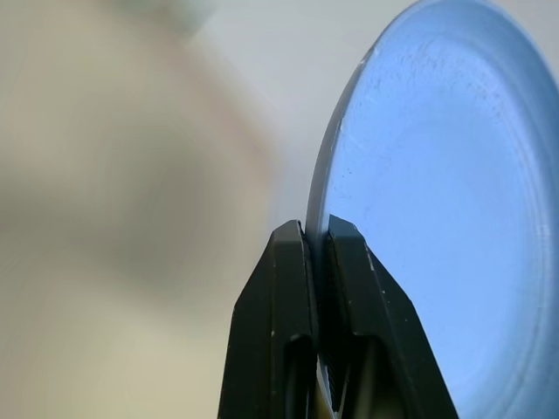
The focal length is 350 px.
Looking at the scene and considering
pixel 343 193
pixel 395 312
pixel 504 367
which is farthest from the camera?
pixel 504 367

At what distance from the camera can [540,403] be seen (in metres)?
0.16

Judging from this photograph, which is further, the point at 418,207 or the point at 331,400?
the point at 418,207

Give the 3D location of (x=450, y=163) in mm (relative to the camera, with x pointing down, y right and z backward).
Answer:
(-20, 76, -149)

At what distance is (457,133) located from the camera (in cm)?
15.3

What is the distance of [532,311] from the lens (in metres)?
0.18

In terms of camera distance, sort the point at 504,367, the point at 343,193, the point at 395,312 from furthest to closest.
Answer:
the point at 504,367 → the point at 343,193 → the point at 395,312

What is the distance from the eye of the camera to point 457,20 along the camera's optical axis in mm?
136

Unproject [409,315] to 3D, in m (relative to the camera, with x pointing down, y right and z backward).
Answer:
(0.020, 0.025, -0.065)

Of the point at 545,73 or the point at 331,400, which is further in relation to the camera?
the point at 545,73

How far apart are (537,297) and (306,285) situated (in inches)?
6.98

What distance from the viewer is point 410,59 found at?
13.0 centimetres

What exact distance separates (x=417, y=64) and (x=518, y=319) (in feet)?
0.45

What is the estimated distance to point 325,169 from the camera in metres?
0.09

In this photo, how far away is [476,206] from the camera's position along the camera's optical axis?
0.16 meters

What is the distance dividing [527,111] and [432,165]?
83 mm

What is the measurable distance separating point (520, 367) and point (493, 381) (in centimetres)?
2.0

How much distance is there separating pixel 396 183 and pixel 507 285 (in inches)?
3.72

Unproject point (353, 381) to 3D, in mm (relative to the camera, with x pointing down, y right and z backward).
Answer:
(32, 14, -63)

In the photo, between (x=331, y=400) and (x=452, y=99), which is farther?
(x=452, y=99)

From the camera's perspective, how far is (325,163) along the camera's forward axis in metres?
0.09

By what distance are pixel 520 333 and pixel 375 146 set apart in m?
0.13

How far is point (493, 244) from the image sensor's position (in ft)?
0.54
